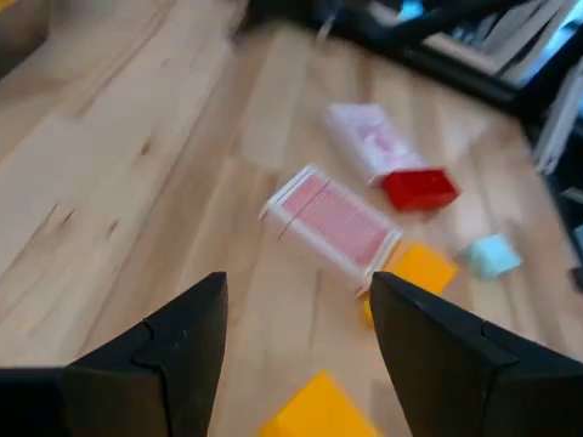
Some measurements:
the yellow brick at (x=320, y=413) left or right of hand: Right.
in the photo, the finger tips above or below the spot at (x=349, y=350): Above.
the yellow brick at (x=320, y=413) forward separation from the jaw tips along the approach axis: 4.7 centimetres.
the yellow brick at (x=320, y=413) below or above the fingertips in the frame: Below.
